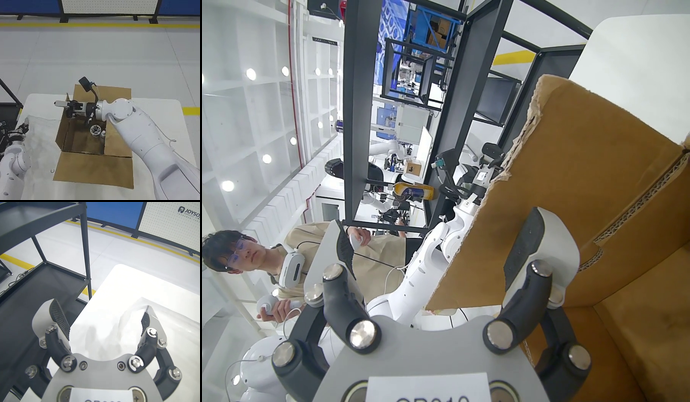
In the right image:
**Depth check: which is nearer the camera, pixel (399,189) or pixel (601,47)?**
pixel (601,47)

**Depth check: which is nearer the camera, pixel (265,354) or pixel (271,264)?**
pixel (265,354)

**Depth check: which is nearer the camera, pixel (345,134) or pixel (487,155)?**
pixel (487,155)

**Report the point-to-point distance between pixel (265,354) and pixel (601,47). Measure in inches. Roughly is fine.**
37 in

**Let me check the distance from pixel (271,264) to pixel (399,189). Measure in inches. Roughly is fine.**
27 in

